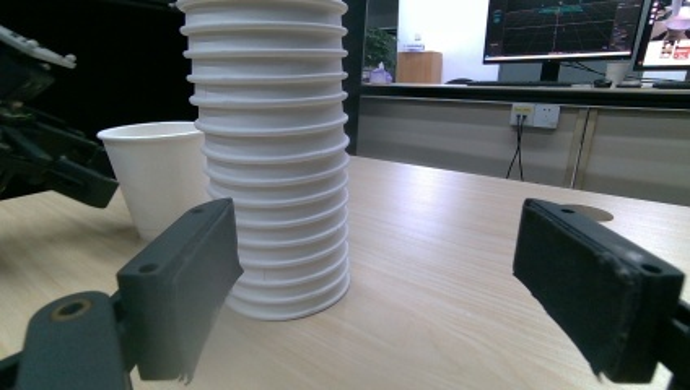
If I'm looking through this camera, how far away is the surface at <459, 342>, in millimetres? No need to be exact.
188mm
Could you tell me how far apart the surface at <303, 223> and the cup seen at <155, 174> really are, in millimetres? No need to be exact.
141mm
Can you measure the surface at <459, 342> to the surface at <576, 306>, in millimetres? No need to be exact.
127mm
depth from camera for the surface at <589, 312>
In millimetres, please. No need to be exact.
71mm
